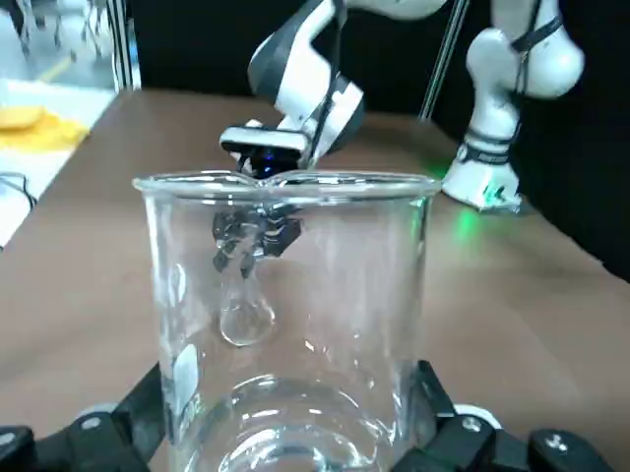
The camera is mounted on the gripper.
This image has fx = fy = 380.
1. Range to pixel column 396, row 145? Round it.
Roughly 51 inches.
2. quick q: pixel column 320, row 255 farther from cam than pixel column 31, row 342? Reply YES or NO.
NO
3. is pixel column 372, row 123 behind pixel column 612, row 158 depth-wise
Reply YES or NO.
YES
